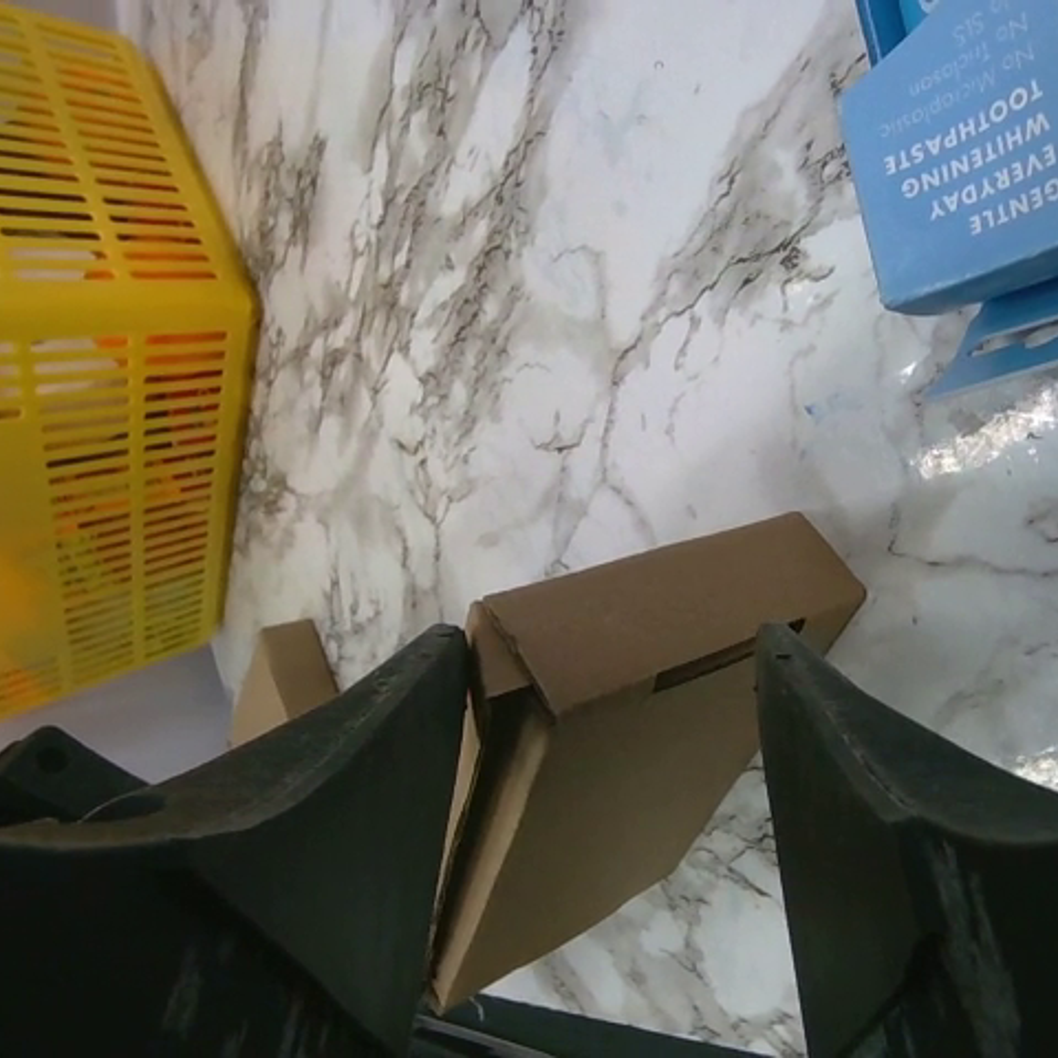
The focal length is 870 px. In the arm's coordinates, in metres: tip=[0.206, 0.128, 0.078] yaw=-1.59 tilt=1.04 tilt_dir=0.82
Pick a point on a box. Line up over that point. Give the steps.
Box: at (1015, 126)
Where the gripper would land: (622, 644)
Error right in the image: about 0.046 m
Error up in the image: about 0.080 m
Image right, in the arm's axes = (cos(yaw), sin(yaw)) = (cos(-1.59), sin(-1.59)) = (-0.019, -1.000)
Image up, in the arm's axes = (-sin(yaw), cos(yaw)) = (1.000, -0.019)
Move = error right * image right + error up * image up = 0.046 * (-0.019, -1.000) + 0.080 * (1.000, -0.019) = (0.079, -0.048) m
Target = tip + move = (0.206, 0.128) + (0.079, -0.048) = (0.285, 0.080) m
Distance to move = sqrt(0.079^2 + (-0.048)^2) = 0.092 m
Lined up before the move (within 0.02 m)? 0.092 >= 0.02, so no
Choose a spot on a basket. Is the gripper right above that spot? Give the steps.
Basket: at (93, 292)
Where the gripper would land: (622, 644)
Error right in the image: about -0.389 m
Error up in the image: about 0.068 m
Image right, in the arm's axes = (cos(yaw), sin(yaw)) = (cos(-1.59), sin(-1.59)) = (-0.019, -1.000)
Image up, in the arm's axes = (-sin(yaw), cos(yaw)) = (1.000, -0.019)
Move = error right * image right + error up * image up = -0.389 * (-0.019, -1.000) + 0.068 * (1.000, -0.019) = (0.075, 0.388) m
Target = tip + move = (0.206, 0.128) + (0.075, 0.388) = (0.281, 0.516) m
Distance to move = sqrt(0.075^2 + 0.388^2) = 0.395 m
Lined up (within 0.02 m)? 0.395 >= 0.02, so no
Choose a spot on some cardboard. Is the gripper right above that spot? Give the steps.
Cardboard: at (289, 682)
Where the gripper would land: (622, 644)
Error right in the image: about -0.369 m
Error up in the image: about -0.147 m
Image right, in the arm's axes = (cos(yaw), sin(yaw)) = (cos(-1.59), sin(-1.59)) = (-0.019, -1.000)
Image up, in the arm's axes = (-sin(yaw), cos(yaw)) = (1.000, -0.019)
Move = error right * image right + error up * image up = -0.369 * (-0.019, -1.000) + (-0.147) * (1.000, -0.019) = (-0.140, 0.372) m
Target = tip + move = (0.206, 0.128) + (-0.140, 0.372) = (0.066, 0.500) m
Distance to move = sqrt((-0.140)^2 + 0.372^2) = 0.397 m
Lined up (within 0.02 m)? 0.397 >= 0.02, so no
